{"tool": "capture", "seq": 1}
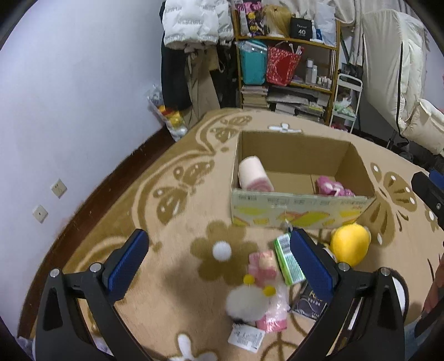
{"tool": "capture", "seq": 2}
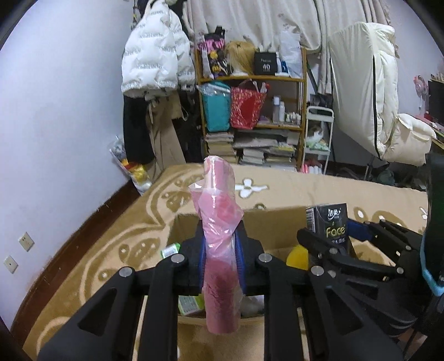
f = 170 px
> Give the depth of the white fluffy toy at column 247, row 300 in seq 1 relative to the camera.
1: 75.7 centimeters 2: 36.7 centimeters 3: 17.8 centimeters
3
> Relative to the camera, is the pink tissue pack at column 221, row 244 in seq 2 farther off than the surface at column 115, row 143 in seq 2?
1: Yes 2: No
2
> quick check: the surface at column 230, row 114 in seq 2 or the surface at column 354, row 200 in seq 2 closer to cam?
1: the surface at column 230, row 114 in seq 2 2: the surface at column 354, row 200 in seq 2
2
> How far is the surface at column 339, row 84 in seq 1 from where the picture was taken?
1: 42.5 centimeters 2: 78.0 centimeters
2
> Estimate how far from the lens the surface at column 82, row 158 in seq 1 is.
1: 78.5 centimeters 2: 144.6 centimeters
1
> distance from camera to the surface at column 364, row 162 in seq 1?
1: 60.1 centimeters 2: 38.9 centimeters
2
